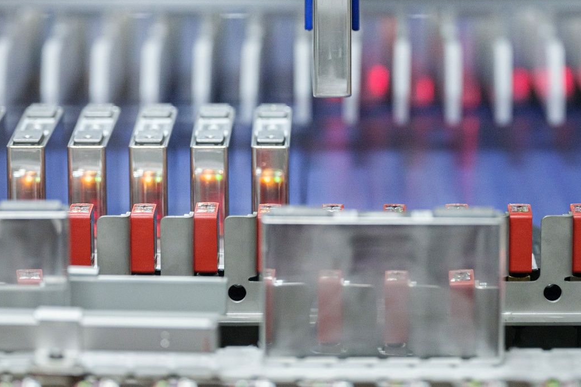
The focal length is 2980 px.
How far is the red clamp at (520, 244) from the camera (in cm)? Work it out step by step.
Opposite edges: (520, 203), (520, 276)
Physical span ≈ 4.9 cm
Apparent span = 276 − 203 = 73 px
Distance = focal length × physical span / apparent span = 2980 × 4.9 / 73 = 200.0 cm
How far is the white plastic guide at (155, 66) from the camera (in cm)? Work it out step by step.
Opposite edges: (155, 20), (152, 103)
Physical span ≈ 6.6 cm
Apparent span = √((155 − 152)² + (103 − 20)²) = 83 px
Distance = focal length × physical span / apparent span = 2980 × 6.6 / 83 = 237.0 cm
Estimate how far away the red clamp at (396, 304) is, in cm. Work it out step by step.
Opposite edges: (396, 269), (396, 347)
Physical span ≈ 5.0 cm
Apparent span = 347 − 269 = 78 px
Distance = focal length × physical span / apparent span = 2980 × 5.0 / 78 = 191.0 cm
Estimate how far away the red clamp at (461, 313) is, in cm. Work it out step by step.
Opposite edges: (461, 269), (461, 355)
Physical span ≈ 5.5 cm
Apparent span = 355 − 269 = 86 px
Distance = focal length × physical span / apparent span = 2980 × 5.5 / 86 = 190.6 cm
